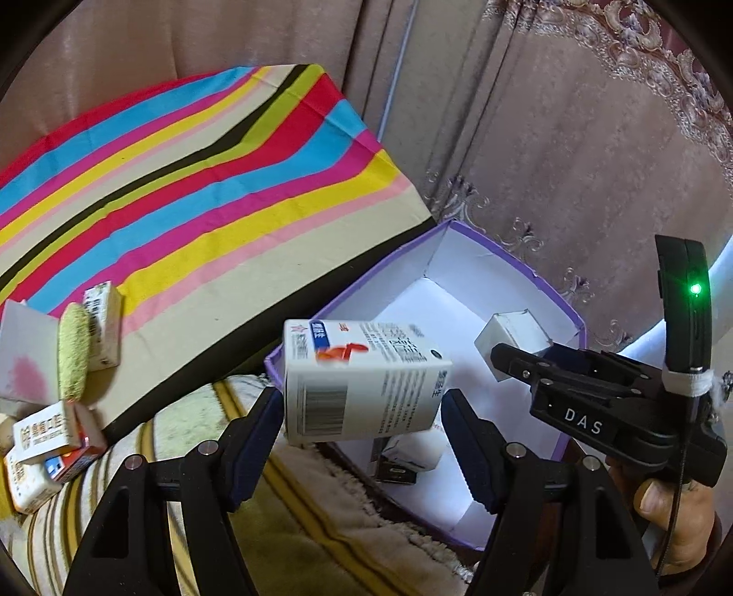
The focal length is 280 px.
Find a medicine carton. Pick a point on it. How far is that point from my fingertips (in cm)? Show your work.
Where the fingertips would meet: pixel (361, 390), depth ≈ 13.1 cm
Medicine carton: pixel (362, 376), depth ≈ 9.8 cm
Ahead = object depth − fingertip depth = 9.8 − 13.1 = -3.3 cm
Right of the fingertips ≈ 0.1 cm
Down from the fingertips ≈ -1.4 cm
Distance = √(ahead² + right² + down²) = √((-3.3)² + 0.1² + (-1.4)²) = 3.6 cm
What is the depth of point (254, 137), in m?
0.388
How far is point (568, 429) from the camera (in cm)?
9.4
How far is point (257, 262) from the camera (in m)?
0.250
